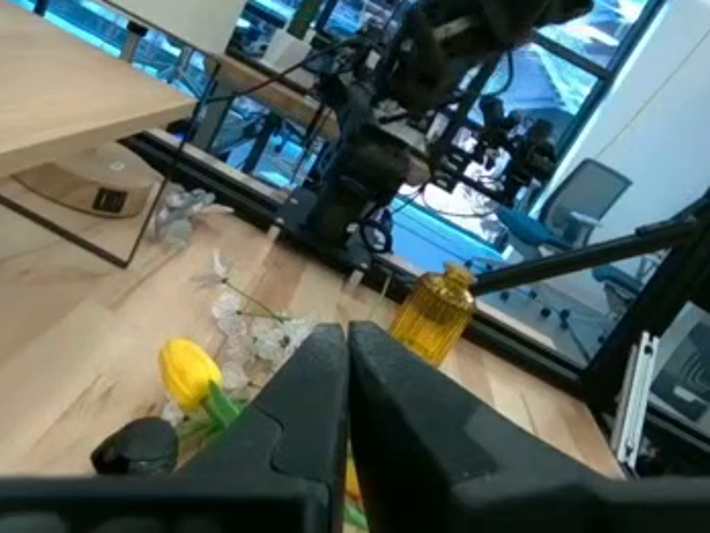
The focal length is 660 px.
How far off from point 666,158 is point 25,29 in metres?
3.561

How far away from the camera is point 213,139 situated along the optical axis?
2618 millimetres

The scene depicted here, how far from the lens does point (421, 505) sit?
0.223ft

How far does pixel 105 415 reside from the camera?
36.1 centimetres

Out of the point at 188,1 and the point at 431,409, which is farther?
the point at 188,1

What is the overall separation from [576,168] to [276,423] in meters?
3.597

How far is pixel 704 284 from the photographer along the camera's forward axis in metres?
0.793

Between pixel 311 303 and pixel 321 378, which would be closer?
pixel 321 378

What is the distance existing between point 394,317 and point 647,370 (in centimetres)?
28.2

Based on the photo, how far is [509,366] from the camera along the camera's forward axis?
0.756 metres

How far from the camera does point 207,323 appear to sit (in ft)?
1.645

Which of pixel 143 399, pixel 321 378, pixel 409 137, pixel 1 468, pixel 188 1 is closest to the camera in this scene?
pixel 321 378

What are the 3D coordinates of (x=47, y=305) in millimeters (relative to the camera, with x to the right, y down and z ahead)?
(-201, 26, 417)

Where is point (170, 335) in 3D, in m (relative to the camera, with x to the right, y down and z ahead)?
(-0.131, 0.049, 0.461)

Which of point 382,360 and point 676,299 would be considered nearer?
point 382,360

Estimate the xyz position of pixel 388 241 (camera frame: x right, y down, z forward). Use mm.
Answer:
(38, -30, 795)

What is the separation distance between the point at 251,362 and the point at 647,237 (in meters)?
0.461

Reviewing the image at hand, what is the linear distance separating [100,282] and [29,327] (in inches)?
3.47

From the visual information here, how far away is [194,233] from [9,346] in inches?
11.23

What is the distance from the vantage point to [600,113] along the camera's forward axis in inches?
138.29

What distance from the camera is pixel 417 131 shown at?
734mm

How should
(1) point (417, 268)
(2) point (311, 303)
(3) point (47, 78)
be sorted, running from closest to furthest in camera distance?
(3) point (47, 78), (2) point (311, 303), (1) point (417, 268)

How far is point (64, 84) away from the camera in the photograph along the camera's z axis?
1.116ft
